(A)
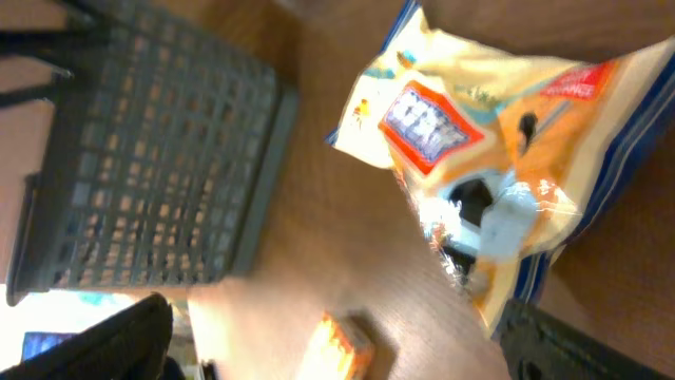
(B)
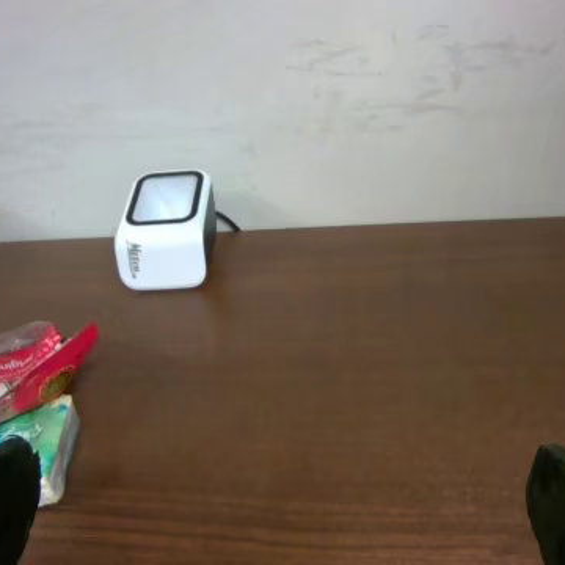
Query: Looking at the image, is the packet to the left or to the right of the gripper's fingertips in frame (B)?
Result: left
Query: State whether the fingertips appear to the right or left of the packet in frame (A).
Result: left
